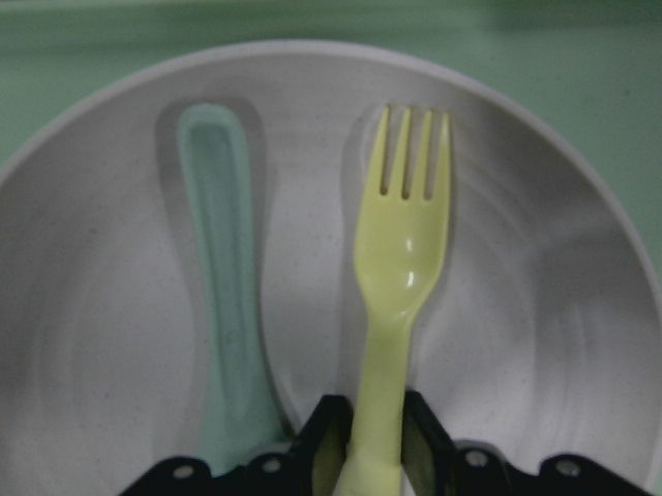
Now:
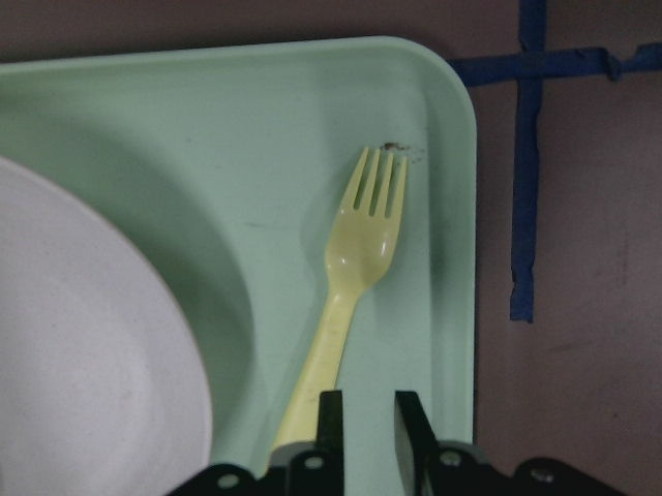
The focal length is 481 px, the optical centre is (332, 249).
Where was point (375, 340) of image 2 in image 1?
out of view
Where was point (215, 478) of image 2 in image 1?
on the gripper
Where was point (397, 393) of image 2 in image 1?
on the gripper
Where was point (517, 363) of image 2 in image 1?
out of view
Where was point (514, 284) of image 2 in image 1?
out of view
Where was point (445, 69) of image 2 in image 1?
out of view
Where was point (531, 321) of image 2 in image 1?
out of view
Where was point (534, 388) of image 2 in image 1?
out of view
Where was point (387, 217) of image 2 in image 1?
moved
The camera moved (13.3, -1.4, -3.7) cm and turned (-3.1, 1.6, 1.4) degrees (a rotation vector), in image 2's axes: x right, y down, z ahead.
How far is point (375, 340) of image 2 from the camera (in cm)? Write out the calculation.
Match in image 1: out of view, so can't triangulate
Depth ~ 20.2 cm
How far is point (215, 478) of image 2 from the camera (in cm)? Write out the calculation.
Match in image 1: it moves with the camera, so can't triangulate
Depth ~ 10.4 cm
